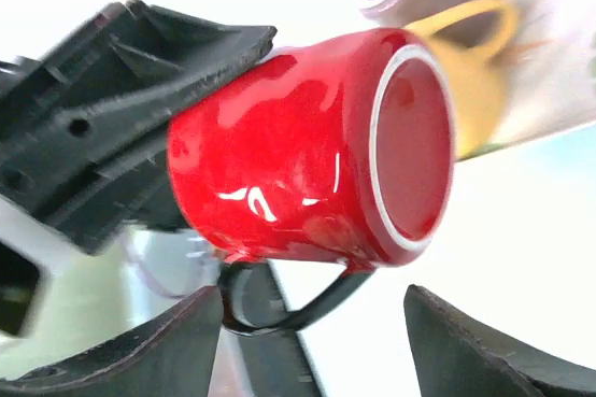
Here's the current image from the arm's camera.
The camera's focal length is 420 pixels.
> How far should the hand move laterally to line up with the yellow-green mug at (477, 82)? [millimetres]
Right 112 mm
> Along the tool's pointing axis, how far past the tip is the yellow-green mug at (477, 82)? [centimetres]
About 18.8 cm
